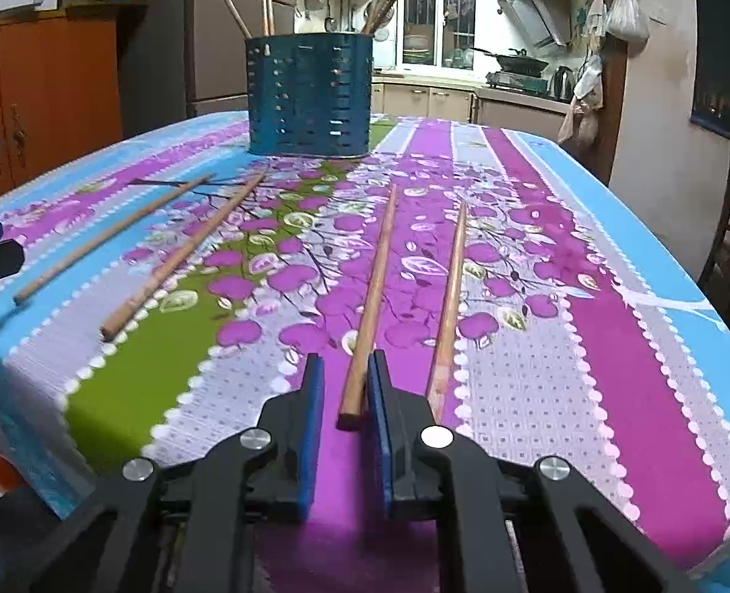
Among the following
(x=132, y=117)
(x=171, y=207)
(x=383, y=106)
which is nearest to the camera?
(x=171, y=207)

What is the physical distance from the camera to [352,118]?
0.372m

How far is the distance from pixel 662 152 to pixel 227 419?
173.7 centimetres

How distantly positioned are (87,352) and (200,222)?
0.447 feet

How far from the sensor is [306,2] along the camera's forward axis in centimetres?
225.7

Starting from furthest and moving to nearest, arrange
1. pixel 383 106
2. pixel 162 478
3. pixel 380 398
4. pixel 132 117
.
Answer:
pixel 383 106
pixel 132 117
pixel 380 398
pixel 162 478

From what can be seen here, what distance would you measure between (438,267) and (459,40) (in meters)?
3.743

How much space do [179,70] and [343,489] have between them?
113.9 cm

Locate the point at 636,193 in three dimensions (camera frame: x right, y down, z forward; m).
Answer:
(1.138, -0.405, 1.252)

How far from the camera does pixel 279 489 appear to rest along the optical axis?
0.064 m

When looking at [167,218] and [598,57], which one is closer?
[167,218]

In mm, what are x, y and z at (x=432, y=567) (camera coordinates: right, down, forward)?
(19, 75, 85)

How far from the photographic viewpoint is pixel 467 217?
268mm

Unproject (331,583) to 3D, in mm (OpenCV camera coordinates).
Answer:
(-9, 86, 90)

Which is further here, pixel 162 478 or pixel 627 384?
pixel 627 384

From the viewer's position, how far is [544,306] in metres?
0.178

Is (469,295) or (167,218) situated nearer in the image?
(469,295)

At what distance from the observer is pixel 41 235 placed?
8.96 inches

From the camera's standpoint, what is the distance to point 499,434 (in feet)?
0.381

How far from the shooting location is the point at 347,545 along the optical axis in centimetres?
8.8

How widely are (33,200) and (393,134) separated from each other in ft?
1.644

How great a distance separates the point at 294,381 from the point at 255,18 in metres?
1.291

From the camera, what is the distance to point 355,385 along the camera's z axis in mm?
126
